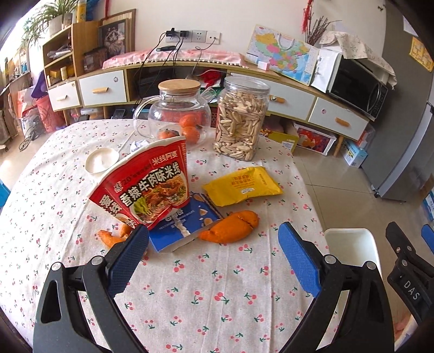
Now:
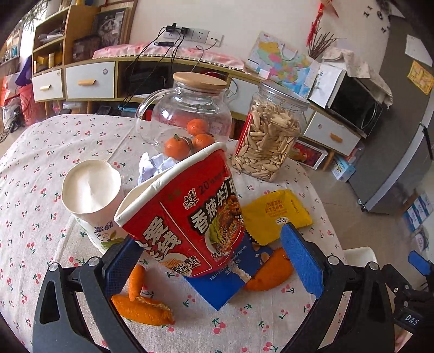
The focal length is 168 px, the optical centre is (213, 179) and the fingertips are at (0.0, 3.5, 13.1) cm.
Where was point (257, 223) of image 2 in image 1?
[219, 192]
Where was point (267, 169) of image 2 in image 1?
[241, 150]
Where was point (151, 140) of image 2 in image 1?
[150, 135]
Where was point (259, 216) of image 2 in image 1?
[225, 186]
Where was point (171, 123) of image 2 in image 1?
[164, 121]
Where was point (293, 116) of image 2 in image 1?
[260, 103]
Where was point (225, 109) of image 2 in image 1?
[203, 104]
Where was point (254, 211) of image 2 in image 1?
[220, 183]
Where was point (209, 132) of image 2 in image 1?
[197, 123]
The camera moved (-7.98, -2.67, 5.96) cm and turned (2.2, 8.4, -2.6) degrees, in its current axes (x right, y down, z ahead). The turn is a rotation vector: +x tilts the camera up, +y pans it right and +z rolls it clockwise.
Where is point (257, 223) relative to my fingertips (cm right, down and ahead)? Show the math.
In image 1: (219, 192)
Lens distortion: small
Without the rotation = (219, 192) rotated by (-2.2, -8.4, 2.6) degrees = (194, 198)
Shift in x = 194 - 257 = -63 px
Pixels from centre = 194 - 213 = -19 px
Depth = (focal length * move right - pixels from centre * move ahead) / shift = (168 * (-7.98) - (-19) * 5.96) / (-63) = (-1340.64 - (-113.24)) / (-63) = -1227.4 / (-63) = 19.5 cm
Right of the camera ~ 5.3 cm
Down from the camera ~ 5.3 cm
From the fingertips = (right, down, depth) - fingertips = (5.3, 5.3, 19.5) - (0.0, 3.5, 13.1) = (5.3, 1.8, 6.4) cm
Is that point where the fingertips would close? no
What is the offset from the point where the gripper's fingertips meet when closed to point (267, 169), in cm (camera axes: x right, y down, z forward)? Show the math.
In image 1: (241, 150)
Lens distortion: small
Without the rotation = (241, 150) rotated by (-2.2, -8.4, 2.6) degrees = (217, 158)
Shift in x = 217 - 267 = -50 px
Pixels from centre = 217 - 213 = 4 px
Depth = (focal length * move right - pixels from centre * move ahead) / shift = (168 * (-7.98) - 4 * 5.96) / (-50) = (-1340.64 - 23.84) / (-50) = -1364.48 / (-50) = 27.3 cm
Right of the camera ~ 9.0 cm
Down from the camera ~ -1.8 cm
From the fingertips = (right, down, depth) - fingertips = (9.0, -1.8, 27.3) - (0.0, 3.5, 13.1) = (9.0, -5.3, 14.2) cm
Is that point where the fingertips would close? no
